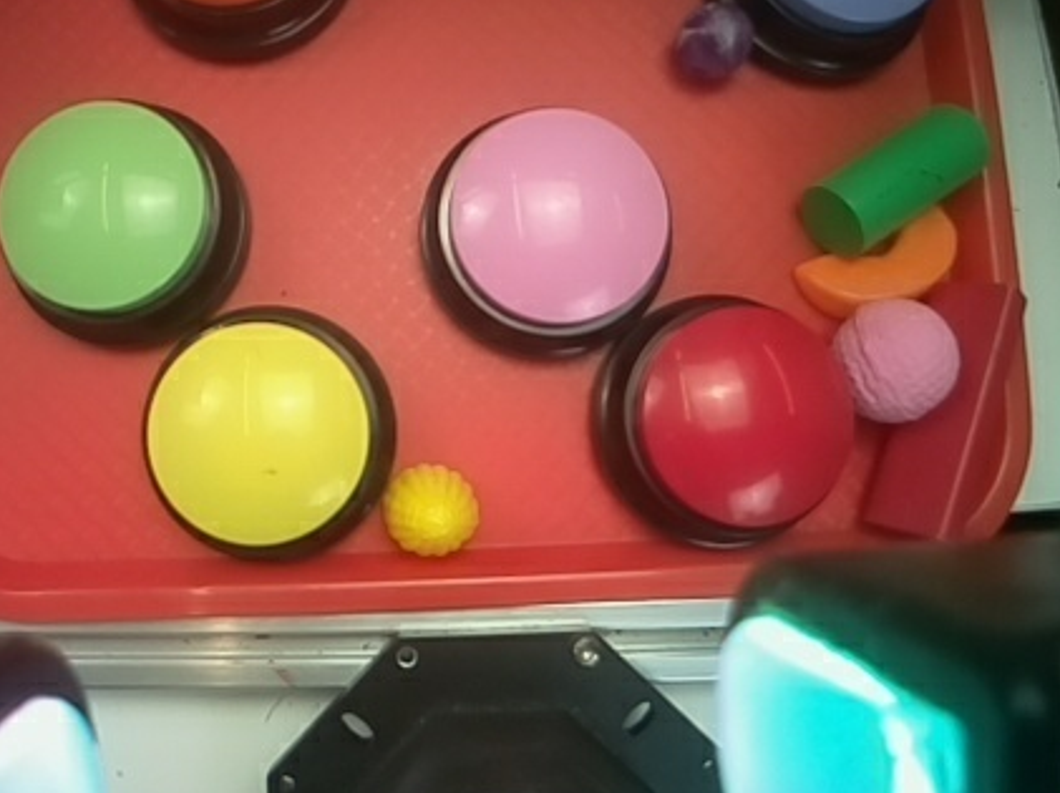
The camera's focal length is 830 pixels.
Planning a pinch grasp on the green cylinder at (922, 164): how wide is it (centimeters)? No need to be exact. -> 3cm
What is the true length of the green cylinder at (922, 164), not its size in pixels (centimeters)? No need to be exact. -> 7cm
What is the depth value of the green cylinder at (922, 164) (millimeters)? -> 281mm
